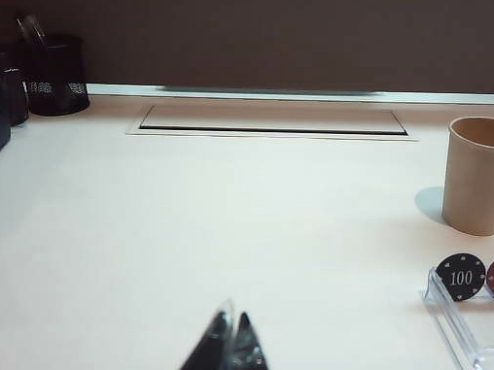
[request] Sliding a ruler held flat across the picture from its bottom edge upward, which of the chip near [461, 271] or the cup does the ruler reach first?
1) the cup
2) the chip
[reply] 2) the chip
[request] In a Cartesian frame with y pointing up over the image, would subtracting the y of the cup from the y of the chip near [461, 271] give a negative or positive number?
1) positive
2) negative
[reply] 2) negative
[request] Which side of the frame, right or left, is free of the chip near [461, 271]?
1) left
2) right
[reply] 1) left
